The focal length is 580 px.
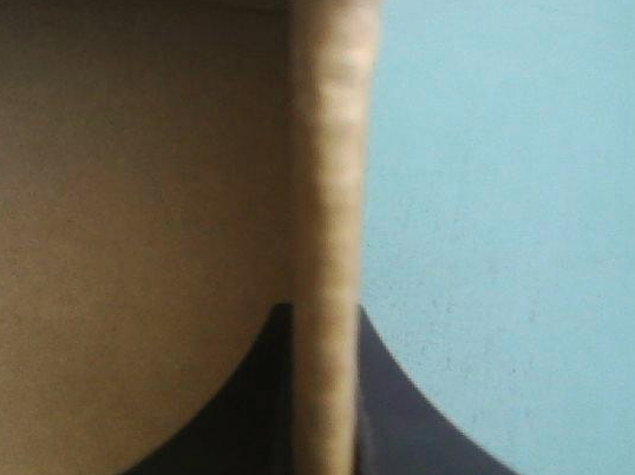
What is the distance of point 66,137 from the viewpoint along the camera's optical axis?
14.6 cm

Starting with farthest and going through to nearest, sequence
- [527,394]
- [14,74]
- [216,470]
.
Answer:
1. [527,394]
2. [14,74]
3. [216,470]

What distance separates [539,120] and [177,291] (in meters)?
0.388

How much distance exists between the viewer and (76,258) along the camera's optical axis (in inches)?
6.04

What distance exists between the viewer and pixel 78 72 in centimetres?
14.3

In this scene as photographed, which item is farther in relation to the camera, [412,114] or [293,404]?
[412,114]

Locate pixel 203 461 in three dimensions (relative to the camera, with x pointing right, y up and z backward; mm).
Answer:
(-13, -25, -69)

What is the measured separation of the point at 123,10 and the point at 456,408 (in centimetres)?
34.7

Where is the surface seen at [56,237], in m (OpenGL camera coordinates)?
(-0.068, 0.000, -0.152)

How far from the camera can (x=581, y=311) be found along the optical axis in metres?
0.434

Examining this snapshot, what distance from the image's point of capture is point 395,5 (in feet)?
1.528

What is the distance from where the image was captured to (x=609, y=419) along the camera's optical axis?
0.420 metres

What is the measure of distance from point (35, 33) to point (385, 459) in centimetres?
12.9

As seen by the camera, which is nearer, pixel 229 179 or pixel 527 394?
pixel 229 179

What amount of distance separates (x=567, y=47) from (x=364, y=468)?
493 millimetres

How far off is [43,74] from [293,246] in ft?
0.249

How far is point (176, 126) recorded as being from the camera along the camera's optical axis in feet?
0.477

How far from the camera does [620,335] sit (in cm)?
43.3

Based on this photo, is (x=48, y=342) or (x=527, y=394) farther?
(x=527, y=394)

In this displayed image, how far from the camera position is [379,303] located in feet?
1.361

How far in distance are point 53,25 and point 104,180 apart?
40mm

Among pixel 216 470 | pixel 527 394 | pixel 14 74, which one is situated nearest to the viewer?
pixel 216 470

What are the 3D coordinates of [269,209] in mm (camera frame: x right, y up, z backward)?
(-12, 7, -150)
